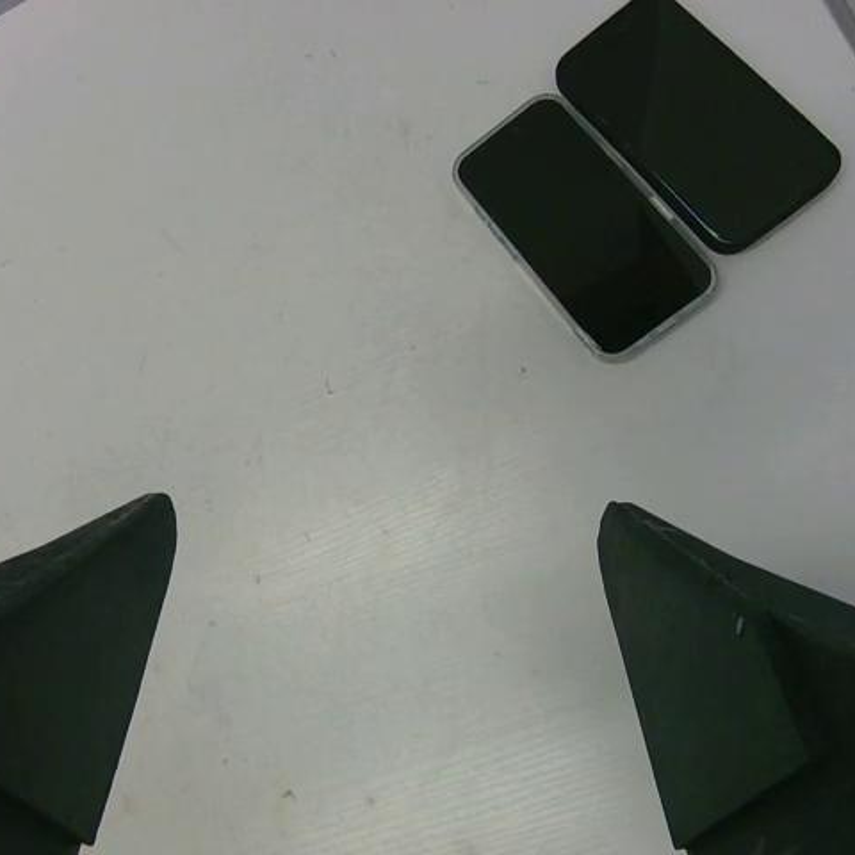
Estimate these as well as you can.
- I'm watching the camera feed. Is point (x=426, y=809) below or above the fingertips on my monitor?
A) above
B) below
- B)
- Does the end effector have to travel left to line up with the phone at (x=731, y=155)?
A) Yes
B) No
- B)
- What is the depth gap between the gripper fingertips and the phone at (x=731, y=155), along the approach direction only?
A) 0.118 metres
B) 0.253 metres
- B)
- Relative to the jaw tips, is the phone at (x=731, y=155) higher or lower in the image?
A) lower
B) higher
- B)
